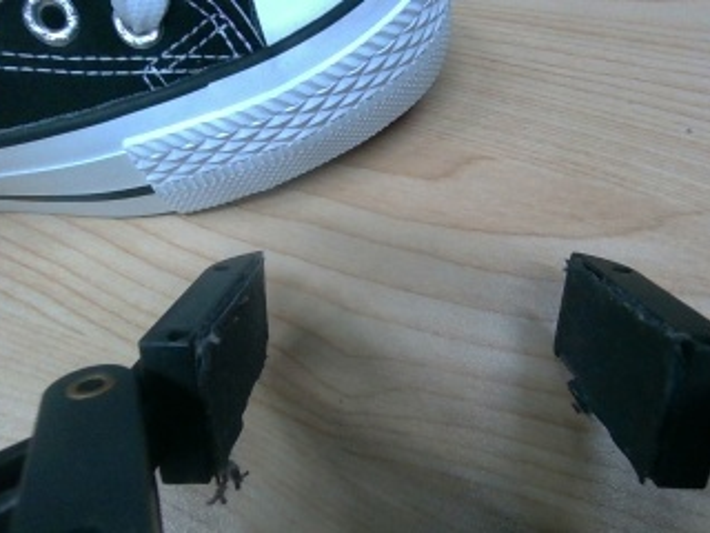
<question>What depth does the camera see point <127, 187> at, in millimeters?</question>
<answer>approx. 118 mm</answer>
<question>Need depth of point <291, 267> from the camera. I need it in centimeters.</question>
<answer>approx. 12.3 cm</answer>
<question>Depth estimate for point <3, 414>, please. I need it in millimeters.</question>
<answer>approx. 109 mm</answer>
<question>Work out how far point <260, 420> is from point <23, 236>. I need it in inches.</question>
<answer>approx. 3.5 in</answer>
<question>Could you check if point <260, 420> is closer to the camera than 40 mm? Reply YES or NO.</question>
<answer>NO</answer>
